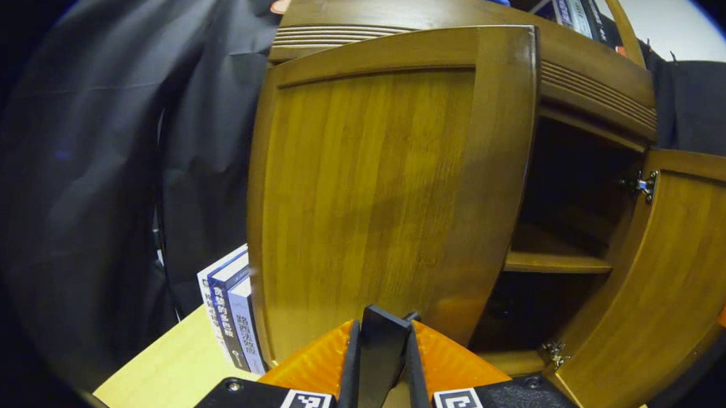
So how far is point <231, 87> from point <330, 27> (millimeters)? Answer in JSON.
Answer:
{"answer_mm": 464}
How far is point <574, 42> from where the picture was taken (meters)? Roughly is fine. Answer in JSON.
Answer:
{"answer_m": 0.19}
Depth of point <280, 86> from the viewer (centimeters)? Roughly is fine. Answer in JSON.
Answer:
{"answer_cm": 23}
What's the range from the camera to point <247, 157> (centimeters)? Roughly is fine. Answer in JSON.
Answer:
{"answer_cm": 64}
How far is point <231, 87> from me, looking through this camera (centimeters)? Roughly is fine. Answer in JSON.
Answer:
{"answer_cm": 56}
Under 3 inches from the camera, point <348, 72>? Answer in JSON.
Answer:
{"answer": false}
